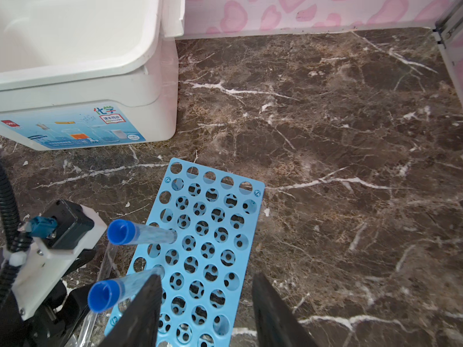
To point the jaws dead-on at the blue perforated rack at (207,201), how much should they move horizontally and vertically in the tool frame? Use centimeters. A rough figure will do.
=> right by 1 cm; down by 5 cm
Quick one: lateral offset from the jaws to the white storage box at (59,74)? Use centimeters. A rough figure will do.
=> left by 13 cm
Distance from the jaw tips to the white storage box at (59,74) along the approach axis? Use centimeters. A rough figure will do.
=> 14 cm
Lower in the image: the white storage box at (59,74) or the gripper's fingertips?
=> the gripper's fingertips
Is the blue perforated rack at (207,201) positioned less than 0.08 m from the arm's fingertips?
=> no
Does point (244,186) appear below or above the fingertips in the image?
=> above
